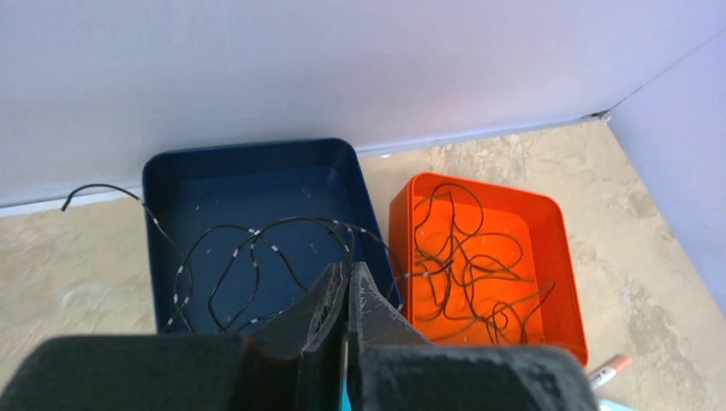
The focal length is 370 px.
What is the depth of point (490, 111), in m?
0.452
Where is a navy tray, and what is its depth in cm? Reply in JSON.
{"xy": [248, 184], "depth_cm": 37.0}
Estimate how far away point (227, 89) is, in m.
0.268
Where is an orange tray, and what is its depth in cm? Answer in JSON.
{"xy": [522, 214], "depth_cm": 45.3}
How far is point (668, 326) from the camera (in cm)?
46.9
